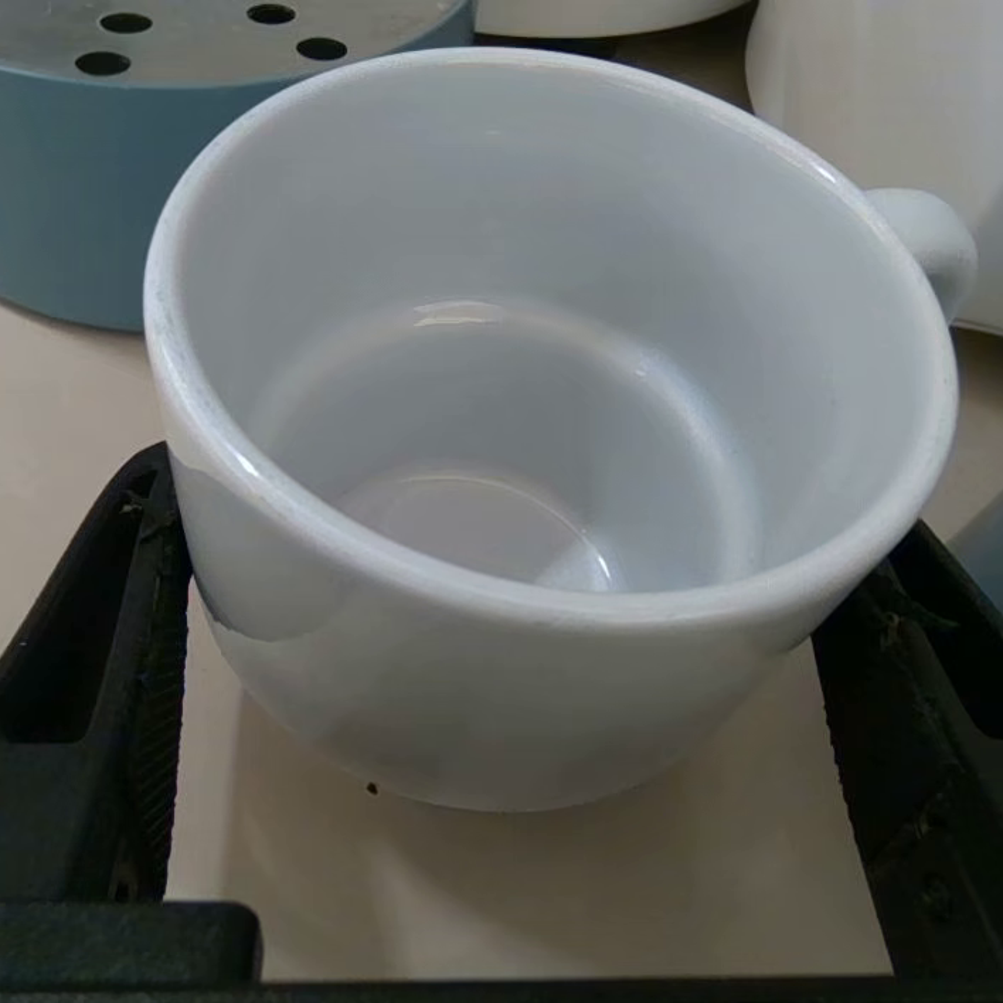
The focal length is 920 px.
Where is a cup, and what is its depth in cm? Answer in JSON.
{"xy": [548, 427], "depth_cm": 13.5}
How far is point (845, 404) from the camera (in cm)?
9.4
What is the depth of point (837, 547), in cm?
7.1
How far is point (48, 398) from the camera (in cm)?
17.4
